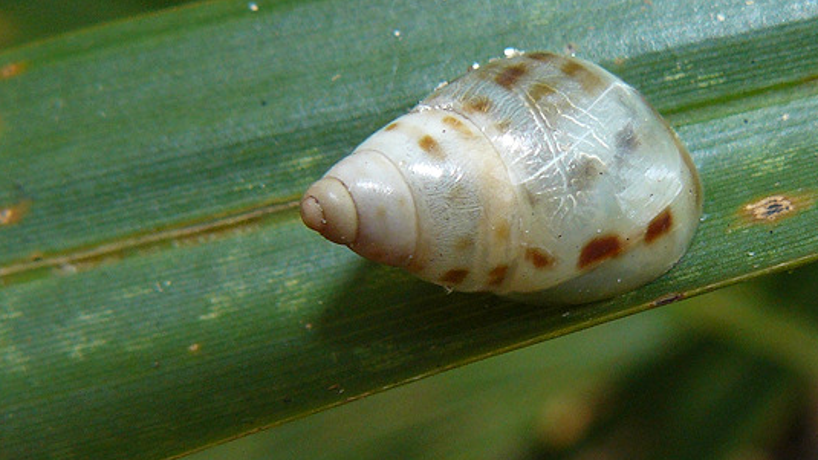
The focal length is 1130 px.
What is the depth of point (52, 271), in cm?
6.2
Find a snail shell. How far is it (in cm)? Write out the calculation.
Location: (517, 187)
Endpoints: (303, 196), (697, 181)
Size in pixels = √((697 − 303)² + (196 − 181)²) = 394 px
Real size ≈ 2.1 cm
Depth = focal length × real size ÷ size in pixels = 1130 × 2.1 ÷ 394 = 6.0 cm
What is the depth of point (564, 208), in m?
0.06
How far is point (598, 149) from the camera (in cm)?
6.1
